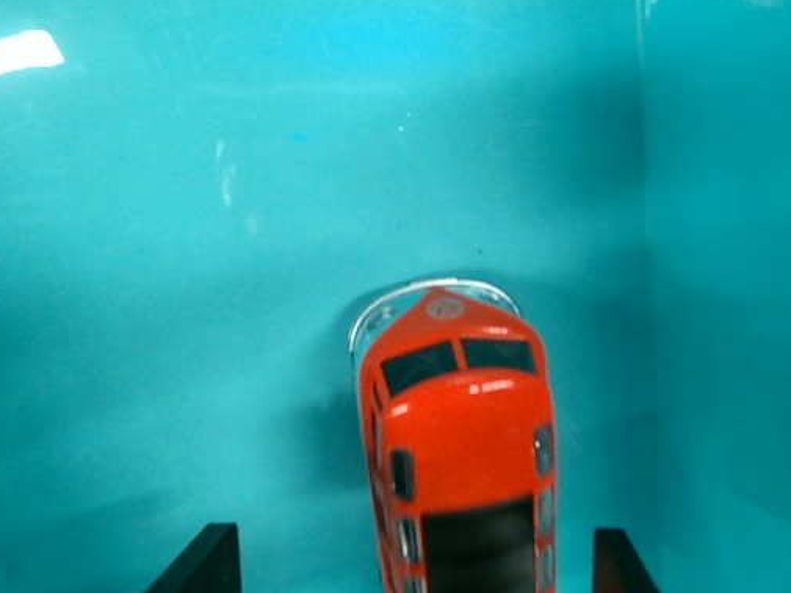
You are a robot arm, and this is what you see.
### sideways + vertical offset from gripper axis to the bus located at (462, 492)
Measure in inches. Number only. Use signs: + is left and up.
[-0.4, 1.0]

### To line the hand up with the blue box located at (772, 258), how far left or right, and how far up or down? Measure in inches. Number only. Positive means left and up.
[-3.4, 3.0]

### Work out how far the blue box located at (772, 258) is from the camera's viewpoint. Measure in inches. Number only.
5.7

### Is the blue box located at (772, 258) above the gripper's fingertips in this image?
yes

